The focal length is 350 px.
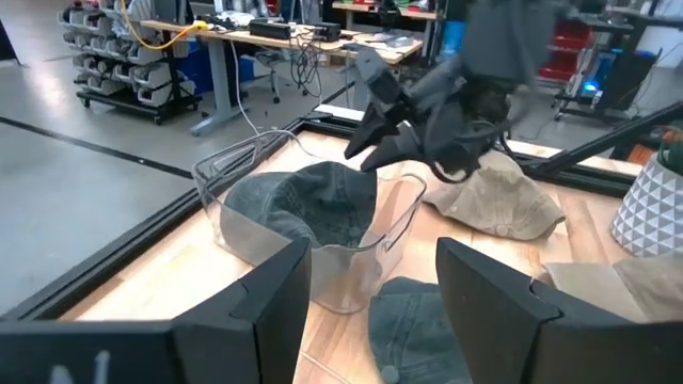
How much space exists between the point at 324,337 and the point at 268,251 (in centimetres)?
11.4

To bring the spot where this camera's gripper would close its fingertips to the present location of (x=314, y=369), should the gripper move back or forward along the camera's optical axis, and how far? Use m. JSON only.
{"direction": "forward", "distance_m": 0.207}

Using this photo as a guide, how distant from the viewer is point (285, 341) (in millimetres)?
77

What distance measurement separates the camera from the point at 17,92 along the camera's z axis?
3403 mm

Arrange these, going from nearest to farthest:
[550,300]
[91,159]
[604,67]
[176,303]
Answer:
[550,300], [176,303], [91,159], [604,67]

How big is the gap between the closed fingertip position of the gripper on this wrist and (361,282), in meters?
0.278

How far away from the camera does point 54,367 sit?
3.5 centimetres

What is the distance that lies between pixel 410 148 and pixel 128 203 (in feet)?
7.137

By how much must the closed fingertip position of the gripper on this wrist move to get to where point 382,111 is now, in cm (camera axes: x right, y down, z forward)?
(2.8, -10.3, 23.3)

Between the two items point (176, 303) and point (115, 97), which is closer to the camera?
point (176, 303)

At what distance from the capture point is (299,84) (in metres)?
3.736

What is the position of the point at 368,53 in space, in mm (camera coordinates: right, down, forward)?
(22, -129, 313)

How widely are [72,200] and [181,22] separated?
1.421 meters

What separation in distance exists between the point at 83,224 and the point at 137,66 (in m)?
1.615

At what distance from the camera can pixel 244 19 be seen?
8.293 feet

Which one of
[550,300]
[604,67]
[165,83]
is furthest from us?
[604,67]

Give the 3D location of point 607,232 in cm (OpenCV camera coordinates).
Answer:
(41.1, 5.6, 53.4)

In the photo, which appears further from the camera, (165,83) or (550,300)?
(165,83)

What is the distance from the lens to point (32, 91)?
11.334 feet

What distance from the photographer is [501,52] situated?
0.867 ft

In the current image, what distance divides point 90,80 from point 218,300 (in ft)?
13.128

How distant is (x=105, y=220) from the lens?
6.290 ft

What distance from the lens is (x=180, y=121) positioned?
10.201ft

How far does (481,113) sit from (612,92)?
427.7cm

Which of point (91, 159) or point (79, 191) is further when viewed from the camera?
point (91, 159)

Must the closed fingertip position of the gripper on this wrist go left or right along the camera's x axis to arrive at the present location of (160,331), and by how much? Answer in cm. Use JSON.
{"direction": "left", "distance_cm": 2.9}

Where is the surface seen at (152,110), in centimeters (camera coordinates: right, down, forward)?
(-168.9, -75.2, 301.5)
